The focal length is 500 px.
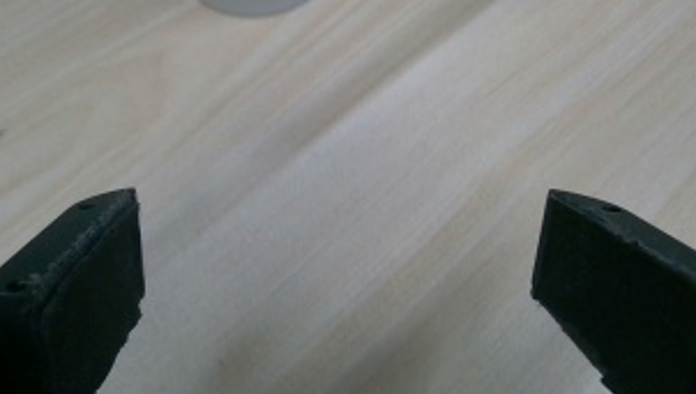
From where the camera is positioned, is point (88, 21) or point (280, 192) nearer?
point (280, 192)

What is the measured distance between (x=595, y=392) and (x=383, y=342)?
0.053 meters

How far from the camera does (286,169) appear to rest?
15.2cm

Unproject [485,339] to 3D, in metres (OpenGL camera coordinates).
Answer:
(0.035, -0.037, -0.134)

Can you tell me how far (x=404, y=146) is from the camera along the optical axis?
157mm

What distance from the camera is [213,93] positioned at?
16.2 centimetres

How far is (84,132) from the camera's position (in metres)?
0.154

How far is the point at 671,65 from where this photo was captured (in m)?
0.173

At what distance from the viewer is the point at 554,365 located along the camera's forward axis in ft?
0.435

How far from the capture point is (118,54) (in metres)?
0.167

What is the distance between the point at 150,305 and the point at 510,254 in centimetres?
10.0

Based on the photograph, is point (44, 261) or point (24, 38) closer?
point (44, 261)

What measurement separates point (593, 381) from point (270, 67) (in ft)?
0.425

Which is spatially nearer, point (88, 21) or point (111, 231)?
point (111, 231)

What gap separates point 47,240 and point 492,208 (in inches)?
4.59

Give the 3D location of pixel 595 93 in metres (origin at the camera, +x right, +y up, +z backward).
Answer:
(0.078, 0.033, -0.168)

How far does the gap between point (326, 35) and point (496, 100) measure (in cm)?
6.1

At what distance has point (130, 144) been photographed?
15.3 centimetres

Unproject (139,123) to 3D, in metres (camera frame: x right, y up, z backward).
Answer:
(-0.068, 0.024, -0.156)

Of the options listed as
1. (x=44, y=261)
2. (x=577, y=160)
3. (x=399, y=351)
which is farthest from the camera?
(x=577, y=160)

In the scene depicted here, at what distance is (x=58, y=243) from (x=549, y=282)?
0.275 feet

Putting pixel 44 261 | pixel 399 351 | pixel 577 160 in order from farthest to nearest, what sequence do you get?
pixel 577 160
pixel 399 351
pixel 44 261

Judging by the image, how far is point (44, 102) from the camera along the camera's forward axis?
0.158 metres
